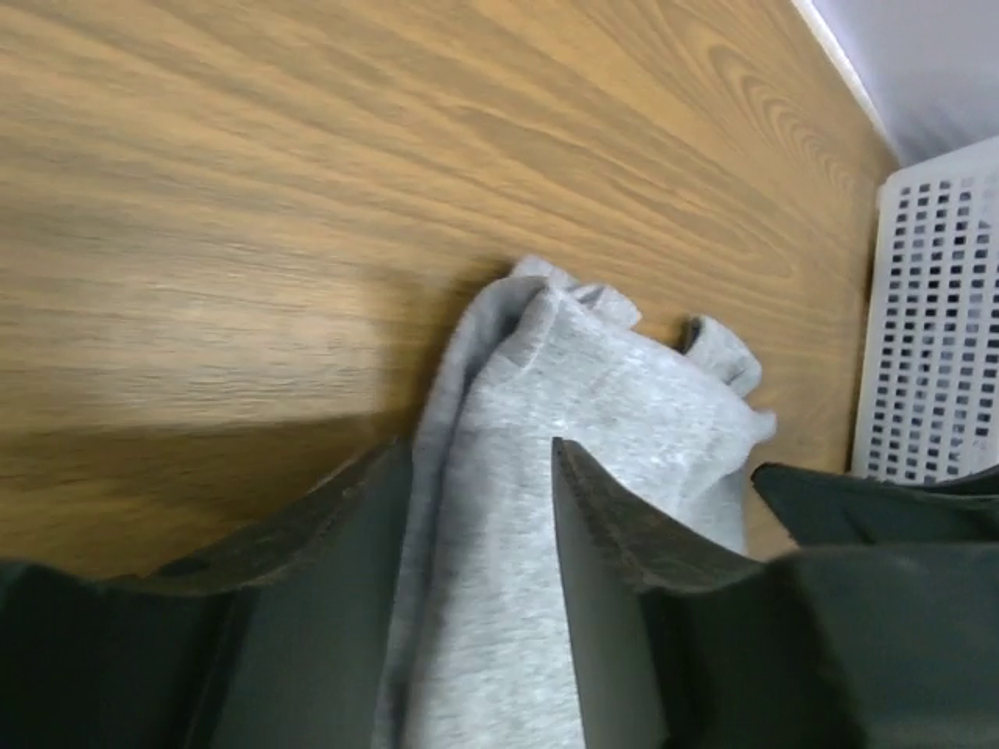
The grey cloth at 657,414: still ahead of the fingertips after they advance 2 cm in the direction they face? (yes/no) yes
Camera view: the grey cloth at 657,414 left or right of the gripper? right
